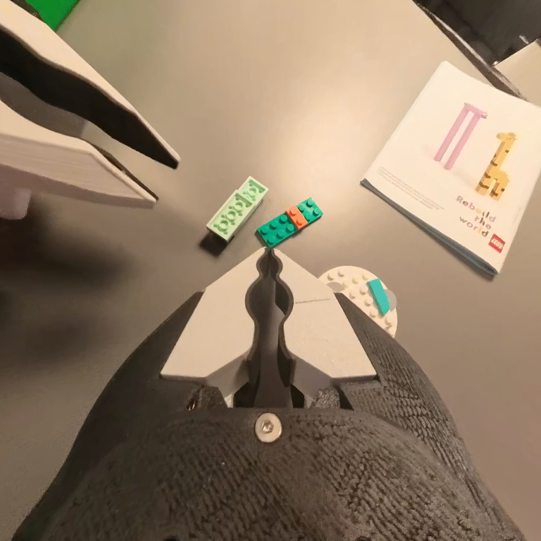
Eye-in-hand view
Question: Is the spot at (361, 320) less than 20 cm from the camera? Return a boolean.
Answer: True

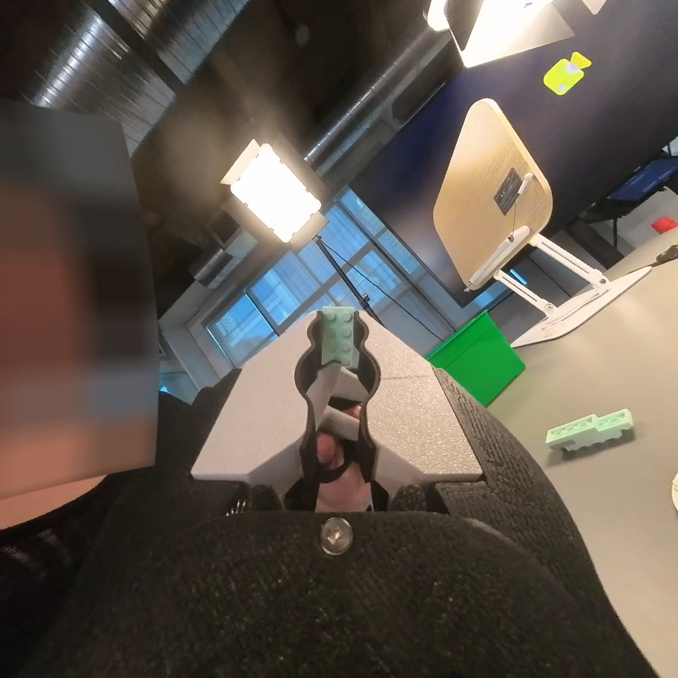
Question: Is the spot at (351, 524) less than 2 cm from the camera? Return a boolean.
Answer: False

